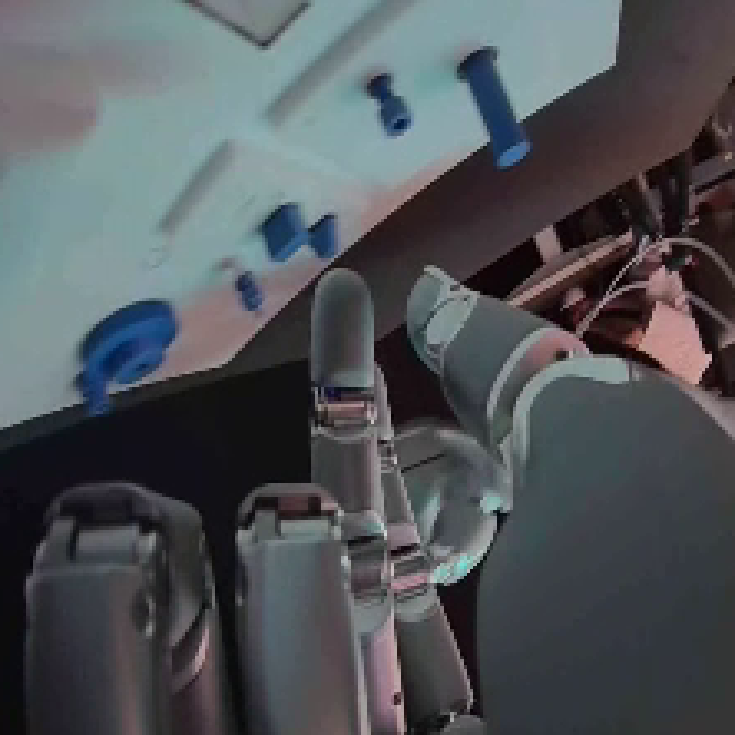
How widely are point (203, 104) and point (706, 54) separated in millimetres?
382

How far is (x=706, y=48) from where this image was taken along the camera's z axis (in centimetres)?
26.6

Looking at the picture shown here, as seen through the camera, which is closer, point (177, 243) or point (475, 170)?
point (177, 243)

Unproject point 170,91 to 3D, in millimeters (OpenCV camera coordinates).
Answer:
(-69, -76, 142)

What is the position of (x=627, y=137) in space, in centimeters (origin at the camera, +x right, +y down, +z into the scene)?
(26.6, -21.4, 41.2)

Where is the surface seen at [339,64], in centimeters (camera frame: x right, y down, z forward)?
(-1.5, -9.4, 16.5)

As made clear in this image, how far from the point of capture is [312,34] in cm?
15.2

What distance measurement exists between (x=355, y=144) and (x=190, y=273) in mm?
110

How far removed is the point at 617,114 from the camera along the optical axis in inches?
13.69

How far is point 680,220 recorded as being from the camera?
638 millimetres

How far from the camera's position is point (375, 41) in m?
0.159

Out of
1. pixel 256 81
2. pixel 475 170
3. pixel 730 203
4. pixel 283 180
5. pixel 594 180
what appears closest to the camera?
pixel 256 81

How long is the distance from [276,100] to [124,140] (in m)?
0.060

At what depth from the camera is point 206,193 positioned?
19.9 cm

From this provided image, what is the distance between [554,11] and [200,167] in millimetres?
168

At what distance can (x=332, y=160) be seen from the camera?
0.223 metres

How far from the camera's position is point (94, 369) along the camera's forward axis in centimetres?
24.9

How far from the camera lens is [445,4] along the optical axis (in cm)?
15.4

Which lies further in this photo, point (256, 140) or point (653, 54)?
point (653, 54)

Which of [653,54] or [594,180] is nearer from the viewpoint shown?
[653,54]

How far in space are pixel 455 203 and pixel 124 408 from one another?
332 millimetres

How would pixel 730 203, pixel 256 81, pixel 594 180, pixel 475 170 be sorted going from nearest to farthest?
1. pixel 256 81
2. pixel 475 170
3. pixel 594 180
4. pixel 730 203

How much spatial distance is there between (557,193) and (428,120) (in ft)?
1.121
